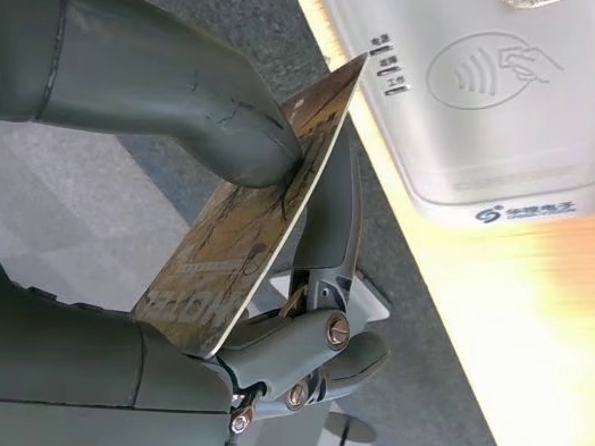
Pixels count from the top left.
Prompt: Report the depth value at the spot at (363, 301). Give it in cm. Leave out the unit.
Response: 153.3

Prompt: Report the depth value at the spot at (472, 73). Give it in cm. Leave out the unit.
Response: 16.3

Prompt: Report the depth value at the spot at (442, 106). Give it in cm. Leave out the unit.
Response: 17.4

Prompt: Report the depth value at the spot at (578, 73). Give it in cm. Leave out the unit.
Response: 15.2

